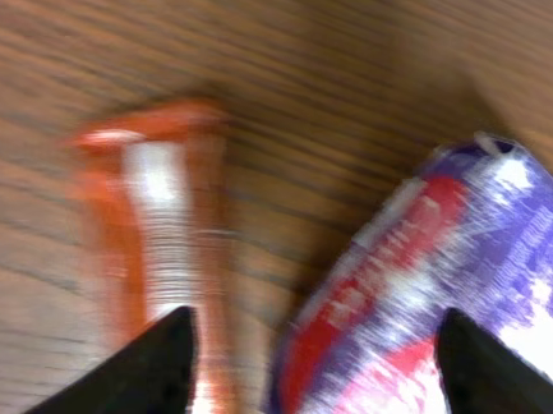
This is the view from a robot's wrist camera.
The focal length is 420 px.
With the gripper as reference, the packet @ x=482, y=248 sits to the right.
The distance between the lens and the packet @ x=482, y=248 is 129 millimeters.
